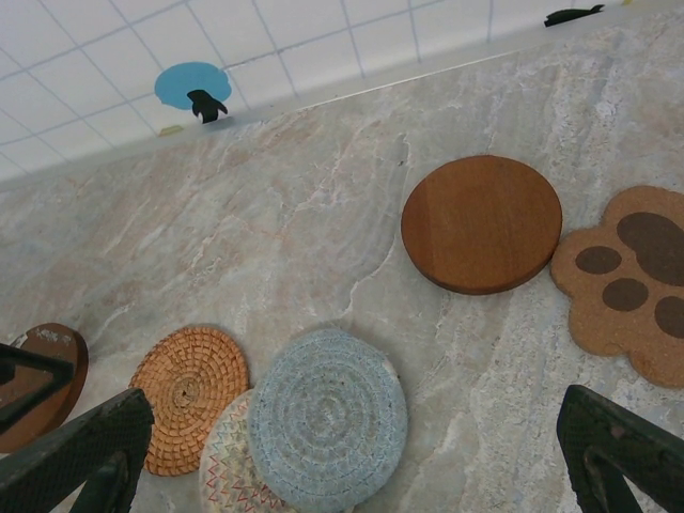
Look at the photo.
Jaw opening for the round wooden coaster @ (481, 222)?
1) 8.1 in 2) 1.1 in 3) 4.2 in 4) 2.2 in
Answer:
3
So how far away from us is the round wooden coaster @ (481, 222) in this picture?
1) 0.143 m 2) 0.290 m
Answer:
2
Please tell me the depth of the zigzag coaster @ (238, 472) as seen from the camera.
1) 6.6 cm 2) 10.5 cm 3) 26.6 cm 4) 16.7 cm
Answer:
3
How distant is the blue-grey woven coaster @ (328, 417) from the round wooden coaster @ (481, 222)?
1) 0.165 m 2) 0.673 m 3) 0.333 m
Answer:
1
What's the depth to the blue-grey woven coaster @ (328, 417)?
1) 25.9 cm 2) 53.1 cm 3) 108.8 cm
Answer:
1
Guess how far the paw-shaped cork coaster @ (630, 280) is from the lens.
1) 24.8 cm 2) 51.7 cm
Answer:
1
